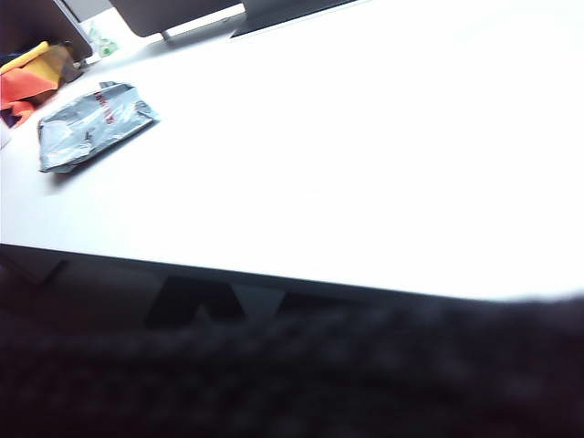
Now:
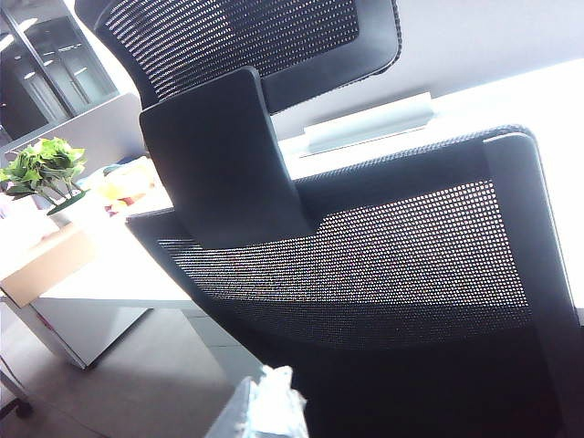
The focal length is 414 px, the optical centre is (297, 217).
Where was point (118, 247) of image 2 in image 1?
[10, 167]
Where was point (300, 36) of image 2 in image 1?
out of view
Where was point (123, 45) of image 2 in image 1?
out of view
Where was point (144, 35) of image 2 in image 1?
out of view
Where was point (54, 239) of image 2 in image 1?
out of view
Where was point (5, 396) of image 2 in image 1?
out of view
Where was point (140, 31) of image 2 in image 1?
out of view
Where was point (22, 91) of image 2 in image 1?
out of view
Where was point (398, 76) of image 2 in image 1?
out of view
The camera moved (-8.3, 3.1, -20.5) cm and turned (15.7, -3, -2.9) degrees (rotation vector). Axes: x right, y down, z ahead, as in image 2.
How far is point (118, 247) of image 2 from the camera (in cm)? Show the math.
In image 1: (10, 167)
Lens distortion: small
Without the rotation = (10, 167) rotated by (-15.7, 3, 2.9) degrees = (41, 267)
Parallax in x = 41 - 118 = -77 px
Pixels from centre = 41 - 297 = -256 px
Depth = (focal length * move right - pixels from centre * move ahead) / parallax = (414 * (-8.3) - (-256) * (-20.5)) / (-77) = (-3436.2 - 5248) / (-77) = -8684.2 / (-77) = 112.8 cm
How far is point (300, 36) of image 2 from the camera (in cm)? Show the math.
In image 1: out of view, so can't triangulate
Depth by eye ≈ 33.0 cm
